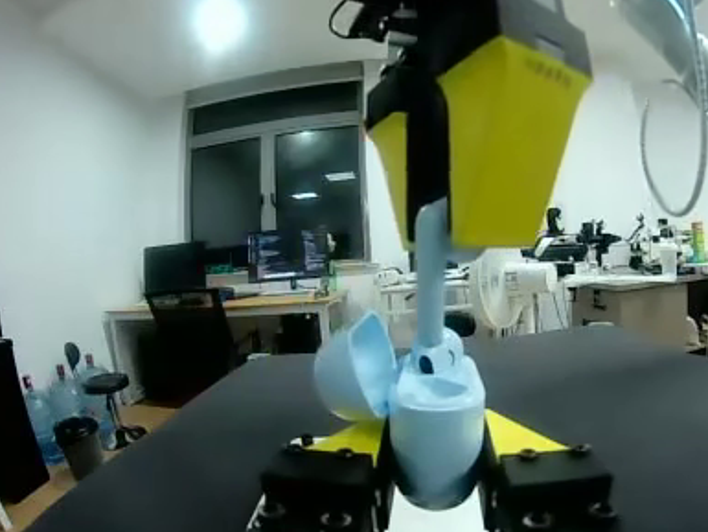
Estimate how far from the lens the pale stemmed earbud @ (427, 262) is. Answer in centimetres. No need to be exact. 8
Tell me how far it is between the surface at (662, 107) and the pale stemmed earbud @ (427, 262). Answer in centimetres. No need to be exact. 351
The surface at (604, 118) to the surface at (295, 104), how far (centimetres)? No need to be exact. 246
